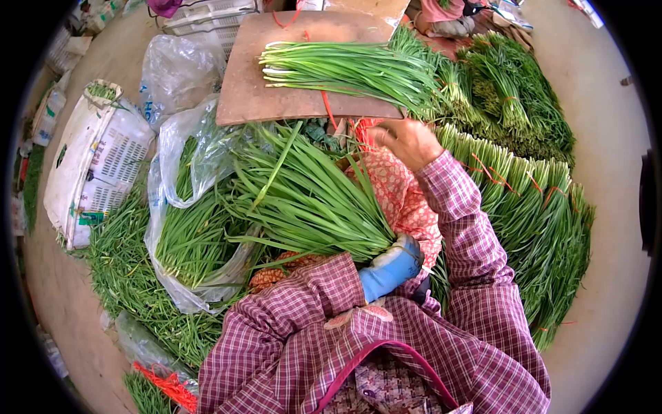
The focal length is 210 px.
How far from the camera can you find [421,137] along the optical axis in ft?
0.858

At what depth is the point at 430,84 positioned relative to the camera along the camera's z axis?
0.438 meters

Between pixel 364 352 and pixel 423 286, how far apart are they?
0.325 meters

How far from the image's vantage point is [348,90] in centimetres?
41.7

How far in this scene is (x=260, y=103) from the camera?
0.386 m

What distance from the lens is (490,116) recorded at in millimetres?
729

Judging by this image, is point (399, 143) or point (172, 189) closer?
point (399, 143)

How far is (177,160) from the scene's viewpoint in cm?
41.3

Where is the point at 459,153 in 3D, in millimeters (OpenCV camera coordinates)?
(482, -186, 691)

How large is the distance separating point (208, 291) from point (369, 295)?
1.540ft

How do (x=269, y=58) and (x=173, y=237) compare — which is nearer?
(x=269, y=58)

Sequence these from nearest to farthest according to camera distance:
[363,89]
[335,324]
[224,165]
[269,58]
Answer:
[335,324] < [269,58] < [363,89] < [224,165]

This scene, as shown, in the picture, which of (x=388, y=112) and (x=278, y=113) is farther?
(x=388, y=112)

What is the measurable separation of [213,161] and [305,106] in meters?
0.267

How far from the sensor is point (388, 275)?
12.77 inches

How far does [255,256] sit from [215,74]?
2.429ft

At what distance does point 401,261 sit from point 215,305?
1.916ft

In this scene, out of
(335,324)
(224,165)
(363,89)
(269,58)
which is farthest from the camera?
(224,165)

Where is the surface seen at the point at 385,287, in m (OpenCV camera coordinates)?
(0.087, 0.141, 0.325)

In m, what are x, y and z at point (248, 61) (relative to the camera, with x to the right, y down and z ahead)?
(-0.207, -0.345, 0.403)

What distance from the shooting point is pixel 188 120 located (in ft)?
1.238

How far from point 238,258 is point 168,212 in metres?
0.241

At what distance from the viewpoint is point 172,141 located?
38.6 cm
